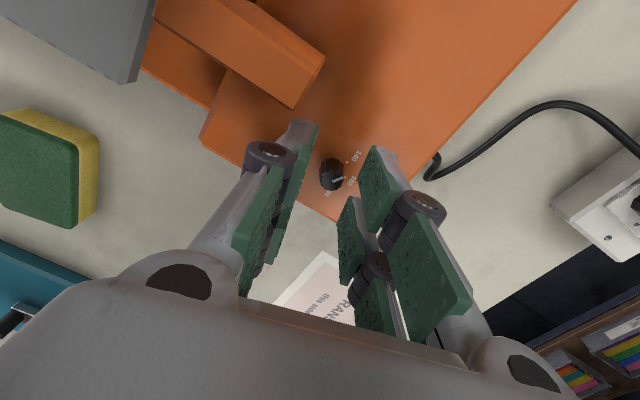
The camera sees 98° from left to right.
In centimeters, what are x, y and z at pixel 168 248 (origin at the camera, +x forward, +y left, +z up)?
(31.5, 17.2, -5.5)

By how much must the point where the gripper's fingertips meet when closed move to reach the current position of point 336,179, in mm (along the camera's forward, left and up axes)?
(18, -5, 9)

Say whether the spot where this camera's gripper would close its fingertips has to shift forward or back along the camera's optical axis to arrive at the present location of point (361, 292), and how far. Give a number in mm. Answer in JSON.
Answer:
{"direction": "back", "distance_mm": 22}

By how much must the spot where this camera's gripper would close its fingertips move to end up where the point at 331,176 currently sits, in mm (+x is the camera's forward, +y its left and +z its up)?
(18, -3, 10)

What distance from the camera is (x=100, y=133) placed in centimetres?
25.0

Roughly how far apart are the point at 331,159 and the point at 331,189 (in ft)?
0.060

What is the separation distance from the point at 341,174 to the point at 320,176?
11mm

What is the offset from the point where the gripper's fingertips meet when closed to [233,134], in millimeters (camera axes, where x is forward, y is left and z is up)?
(27, 52, 35)

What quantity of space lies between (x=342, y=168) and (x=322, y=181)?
15 mm

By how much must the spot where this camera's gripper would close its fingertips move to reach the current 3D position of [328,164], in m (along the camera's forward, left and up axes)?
(0.024, -0.001, 0.018)

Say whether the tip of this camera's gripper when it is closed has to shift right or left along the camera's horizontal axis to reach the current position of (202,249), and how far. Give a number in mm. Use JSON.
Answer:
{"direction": "left", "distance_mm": 25}

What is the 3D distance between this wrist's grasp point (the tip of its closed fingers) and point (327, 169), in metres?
0.024

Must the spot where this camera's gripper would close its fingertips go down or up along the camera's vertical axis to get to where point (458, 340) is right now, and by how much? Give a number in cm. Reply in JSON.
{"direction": "down", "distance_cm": 3.0}

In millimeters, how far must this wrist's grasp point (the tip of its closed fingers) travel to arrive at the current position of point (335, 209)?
50

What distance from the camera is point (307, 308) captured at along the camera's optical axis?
1.161ft

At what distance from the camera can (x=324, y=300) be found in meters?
0.344

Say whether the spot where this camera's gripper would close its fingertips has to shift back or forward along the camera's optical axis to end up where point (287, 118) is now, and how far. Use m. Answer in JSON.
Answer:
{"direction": "forward", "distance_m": 0.021}

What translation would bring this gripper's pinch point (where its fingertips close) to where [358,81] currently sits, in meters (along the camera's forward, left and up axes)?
(0.010, -0.016, 0.057)

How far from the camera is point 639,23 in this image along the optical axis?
0.190 m

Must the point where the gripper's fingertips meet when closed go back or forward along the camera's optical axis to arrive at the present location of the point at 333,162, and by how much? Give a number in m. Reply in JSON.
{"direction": "forward", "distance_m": 0.025}
